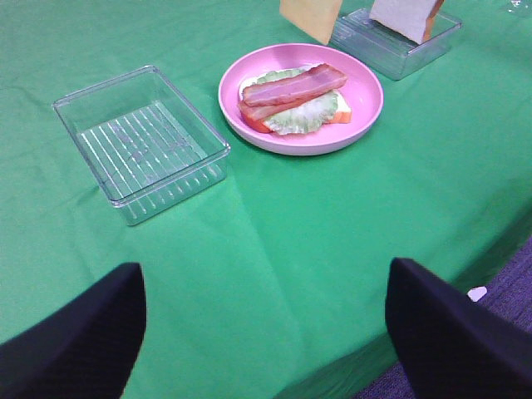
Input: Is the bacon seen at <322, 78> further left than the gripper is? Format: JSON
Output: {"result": false}
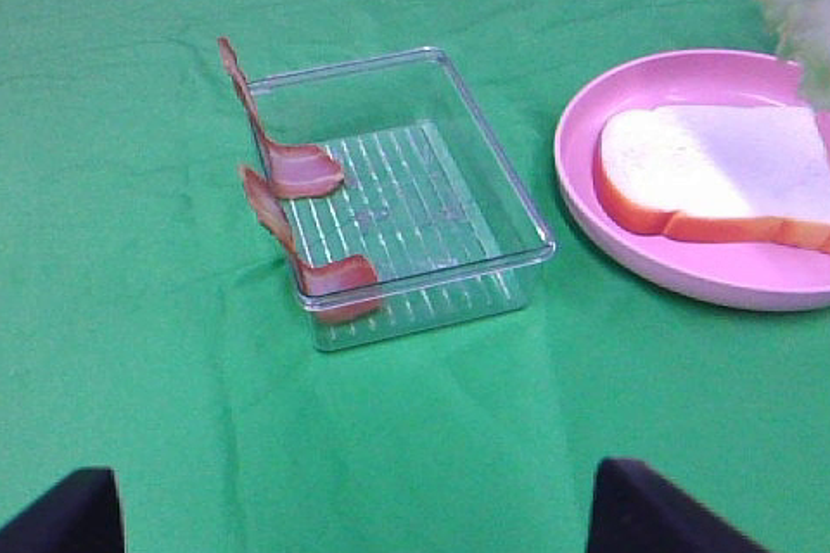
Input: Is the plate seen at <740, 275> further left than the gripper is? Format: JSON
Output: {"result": false}
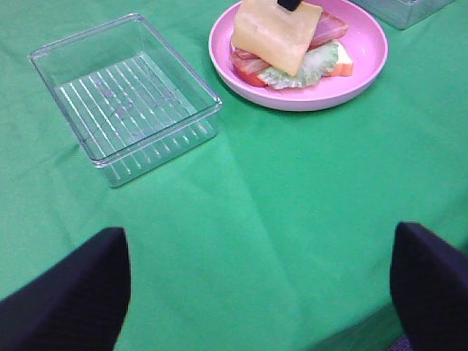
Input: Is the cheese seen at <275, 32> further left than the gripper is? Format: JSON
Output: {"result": false}
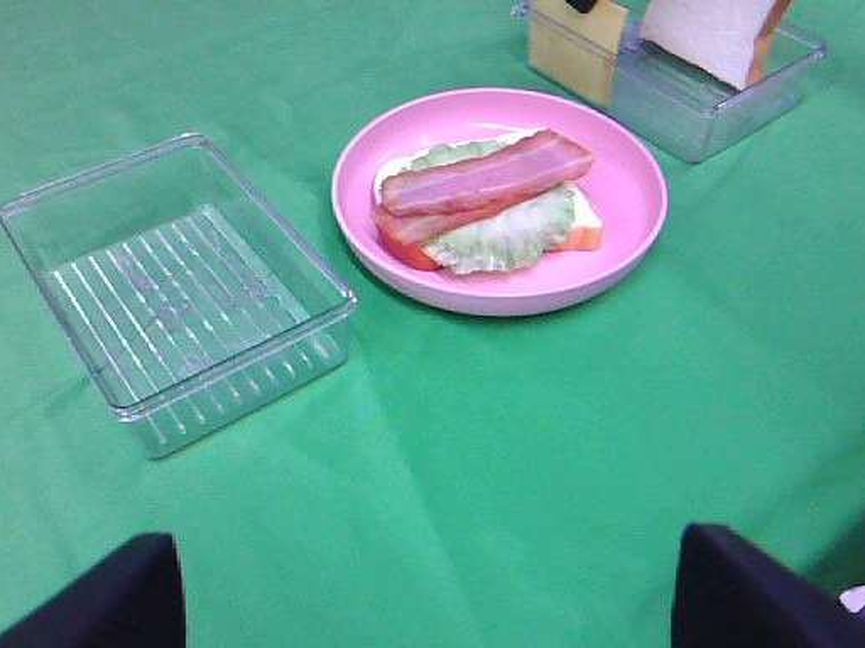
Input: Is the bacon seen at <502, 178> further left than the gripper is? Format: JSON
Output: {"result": false}
